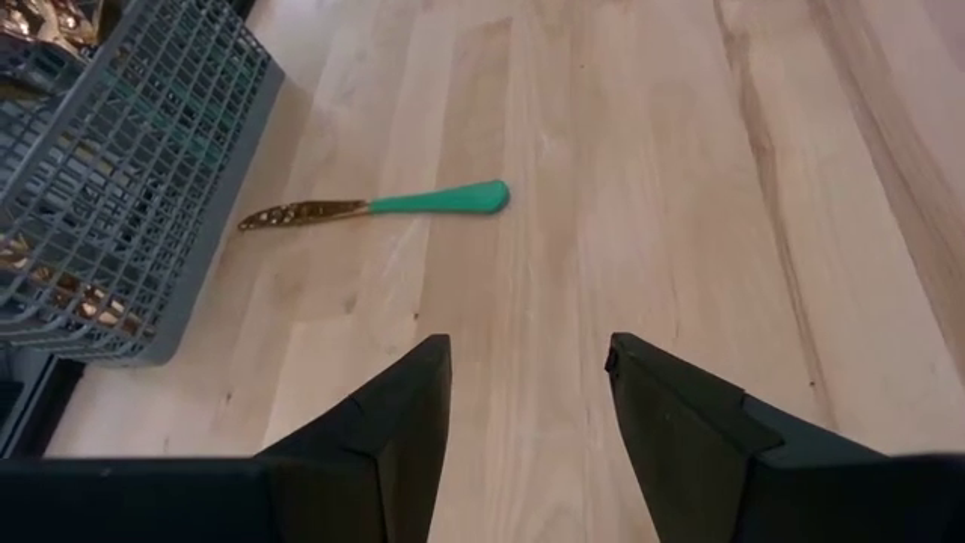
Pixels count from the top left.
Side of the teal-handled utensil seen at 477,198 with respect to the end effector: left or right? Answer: left
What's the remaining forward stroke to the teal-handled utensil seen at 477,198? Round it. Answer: approximately 20cm
